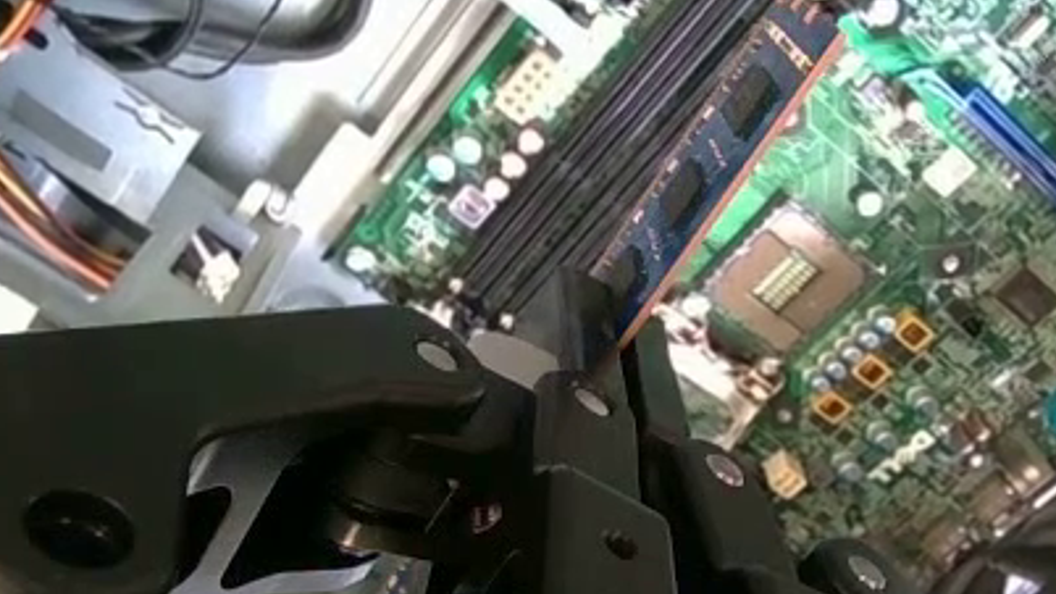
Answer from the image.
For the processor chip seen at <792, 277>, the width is 4 cm.
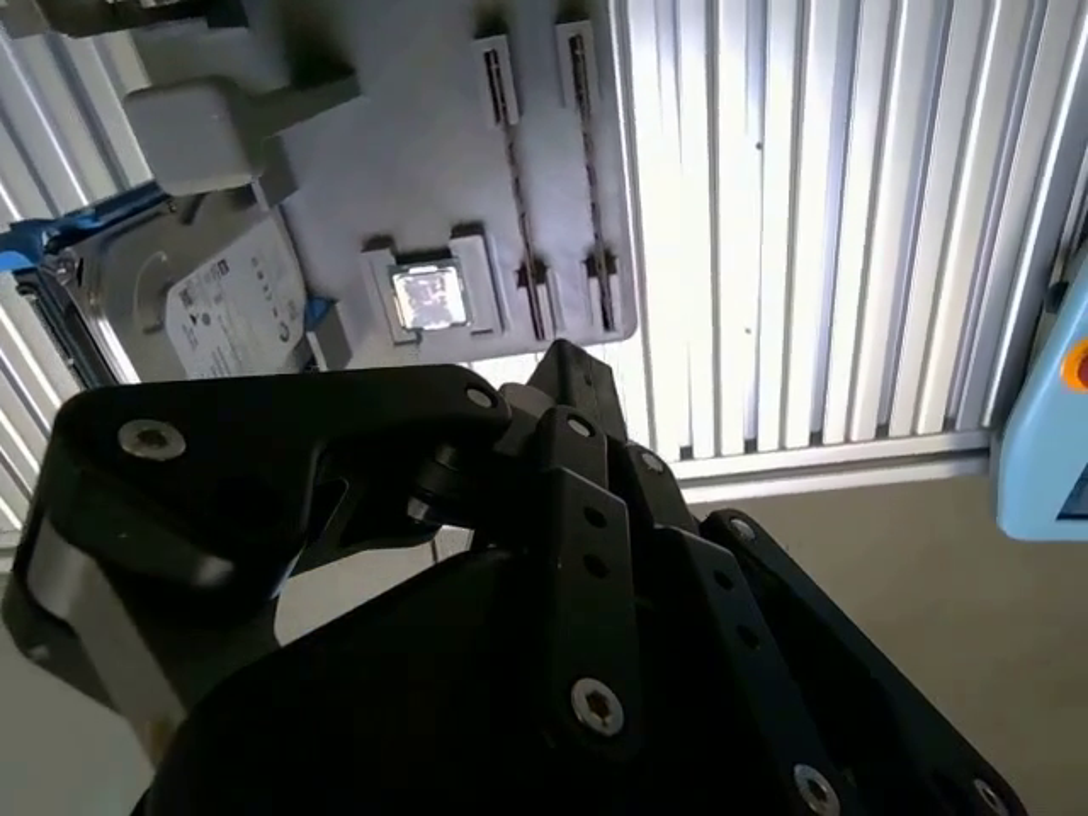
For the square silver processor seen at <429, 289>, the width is 4 cm.
